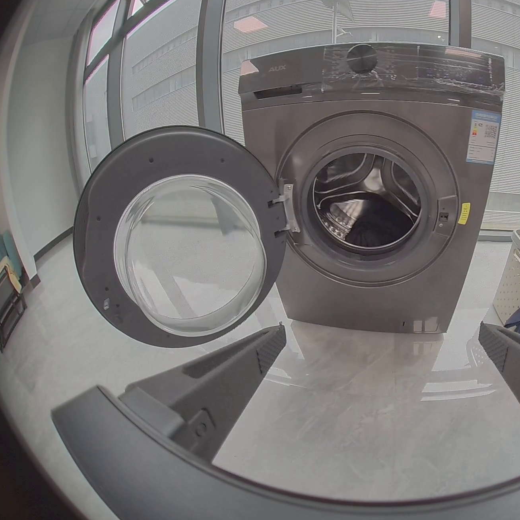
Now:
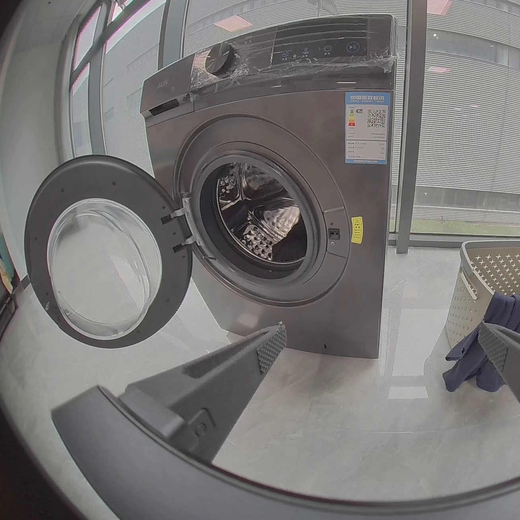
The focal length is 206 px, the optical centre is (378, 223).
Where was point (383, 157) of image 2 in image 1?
[491, 159]
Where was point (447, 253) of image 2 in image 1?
[479, 245]
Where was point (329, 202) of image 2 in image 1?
[445, 191]
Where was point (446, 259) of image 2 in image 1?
[480, 251]
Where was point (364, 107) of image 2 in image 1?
[484, 123]
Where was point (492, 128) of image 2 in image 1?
[519, 134]
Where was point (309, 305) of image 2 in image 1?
[403, 283]
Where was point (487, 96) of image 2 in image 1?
[516, 106]
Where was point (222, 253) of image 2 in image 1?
[319, 239]
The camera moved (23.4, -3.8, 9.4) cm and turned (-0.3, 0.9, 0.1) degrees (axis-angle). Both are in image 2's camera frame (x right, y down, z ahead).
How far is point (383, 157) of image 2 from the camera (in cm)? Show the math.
In image 1: (491, 159)
Lens distortion: too large to triangulate
Depth: about 31.7 cm
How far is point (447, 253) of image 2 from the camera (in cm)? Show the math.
In image 1: (479, 245)
Lens distortion: too large to triangulate
Depth: about 117.3 cm
